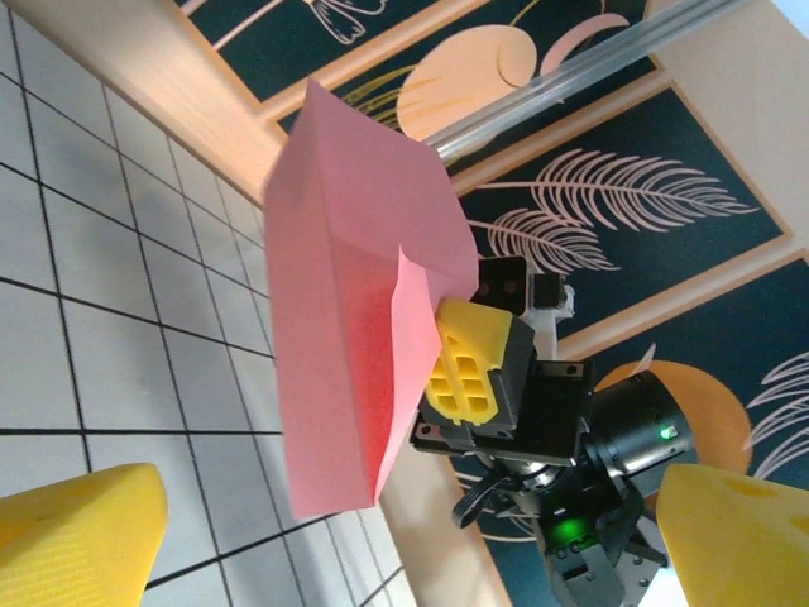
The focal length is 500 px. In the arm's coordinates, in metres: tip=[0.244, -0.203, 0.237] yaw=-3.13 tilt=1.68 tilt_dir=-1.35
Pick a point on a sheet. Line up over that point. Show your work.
Sheet: at (348, 329)
Going straight down, the gripper lands: left of the picture
Offset right in the picture ≈ -0.011 m, ignoring height (the point only appears right of the landing spot because of the viewpoint)
Offset up in the picture ≈ 0.114 m
Picture right, in the arm's axes = (cos(yaw), sin(yaw)) = (cos(-3.13), sin(-3.13)) = (-1.000, -0.012)
Picture up, in the arm's axes = (-sin(yaw), cos(yaw)) = (0.012, -1.000)
Move = offset right · picture right + offset up · picture up = -0.011 · (-1.000, -0.012) + 0.114 · (0.012, -1.000) = (0.012, -0.114) m
New position = tip + move = (0.244, -0.203) + (0.012, -0.114) = (0.256, -0.317) m
Length of the move = √(0.012² + (-0.114)²) = 0.115 m
Lined up before the move (within 0.02 m)? 0.115 ≥ 0.02, so no
